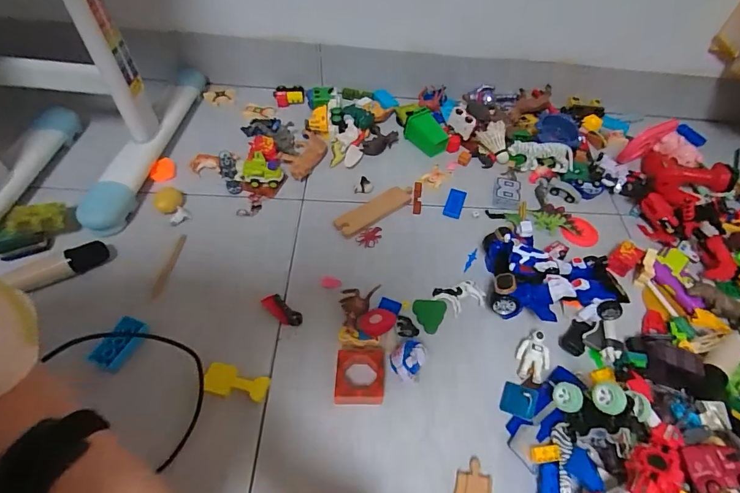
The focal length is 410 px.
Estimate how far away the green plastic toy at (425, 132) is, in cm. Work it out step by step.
Edge pixels: (408, 115), (439, 154)
True size ≈ 10.1 cm
Apparent size = sqrt((439 - 408)^2 + (154 - 115)^2) = 50 px
Depth = focal length * true size / apparent size = 410 * 10.1 / 50 = 82.8 cm
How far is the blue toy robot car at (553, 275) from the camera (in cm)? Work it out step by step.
Edge pixels: (487, 302), (629, 302)
True size ≈ 20.9 cm
Apparent size = 629 - 487 = 142 px
Depth = focal length * true size / apparent size = 410 * 20.9 / 142 = 60.3 cm
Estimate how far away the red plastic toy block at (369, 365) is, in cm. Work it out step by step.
Edge pixels: (359, 348), (359, 404)
True size ≈ 7.2 cm
Apparent size = 404 - 348 = 56 px
Depth = focal length * true size / apparent size = 410 * 7.2 / 56 = 52.7 cm
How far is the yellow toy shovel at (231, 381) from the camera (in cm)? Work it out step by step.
Edge pixels: (204, 375), (268, 389)
True size ≈ 8.2 cm
Apparent size = sqrt((268 - 204)^2 + (389 - 375)^2) = 66 px
Depth = focal length * true size / apparent size = 410 * 8.2 / 66 = 50.9 cm
